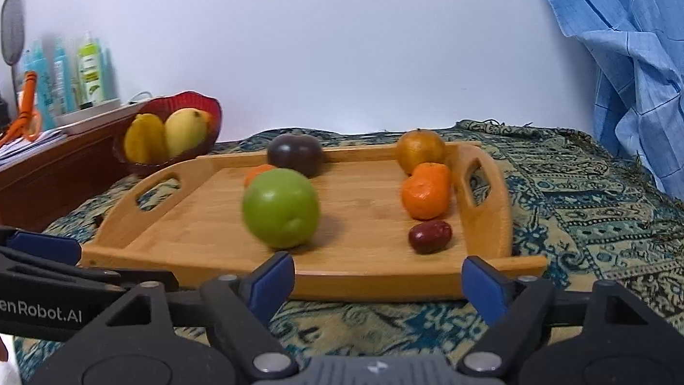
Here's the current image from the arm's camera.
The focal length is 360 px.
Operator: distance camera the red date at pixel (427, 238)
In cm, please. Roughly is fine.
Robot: 24 centimetres
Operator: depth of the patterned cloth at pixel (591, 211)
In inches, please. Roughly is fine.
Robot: 12 inches
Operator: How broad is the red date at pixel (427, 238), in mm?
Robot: 30 millimetres
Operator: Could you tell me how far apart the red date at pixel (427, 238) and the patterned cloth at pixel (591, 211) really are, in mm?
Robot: 175 millimetres
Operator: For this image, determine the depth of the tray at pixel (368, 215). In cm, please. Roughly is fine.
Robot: 31 centimetres
